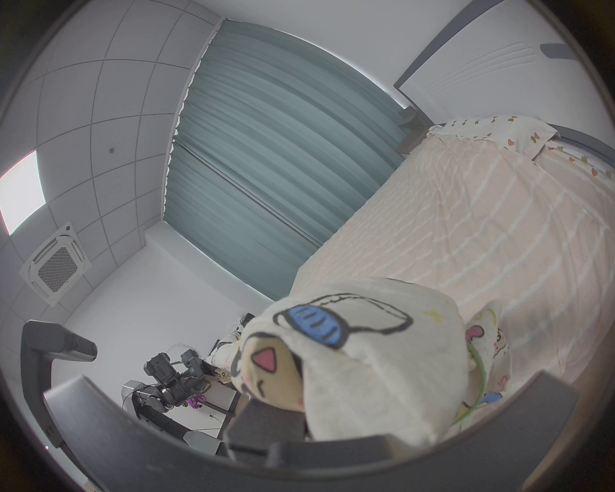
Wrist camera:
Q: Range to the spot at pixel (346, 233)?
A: Around 133 cm.
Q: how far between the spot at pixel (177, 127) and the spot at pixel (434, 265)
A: Around 293 cm.
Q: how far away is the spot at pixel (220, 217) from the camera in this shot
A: Around 223 cm.
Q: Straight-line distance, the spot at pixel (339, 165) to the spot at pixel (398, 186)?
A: Around 77 cm.
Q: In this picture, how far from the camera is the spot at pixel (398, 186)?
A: Around 98 cm.
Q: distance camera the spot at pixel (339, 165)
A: Around 155 cm.
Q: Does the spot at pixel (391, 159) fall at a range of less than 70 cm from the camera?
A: No.
